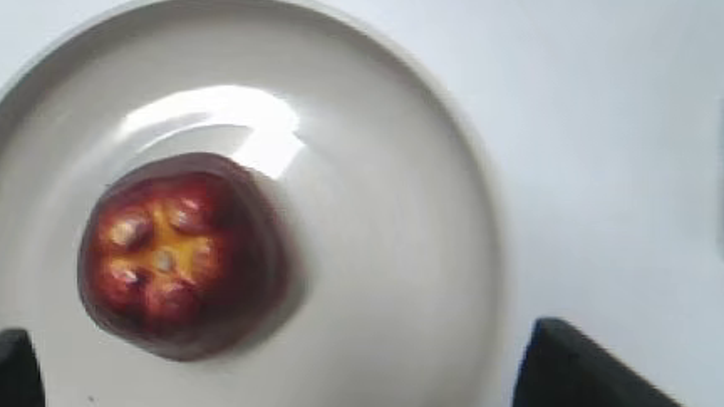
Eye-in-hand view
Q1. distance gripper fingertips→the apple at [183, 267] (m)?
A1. around 0.158 metres

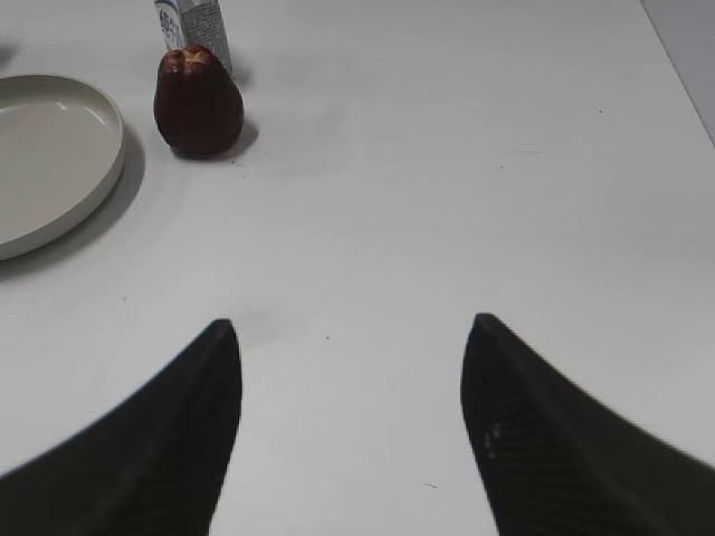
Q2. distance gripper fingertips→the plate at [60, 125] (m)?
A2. around 0.440 metres

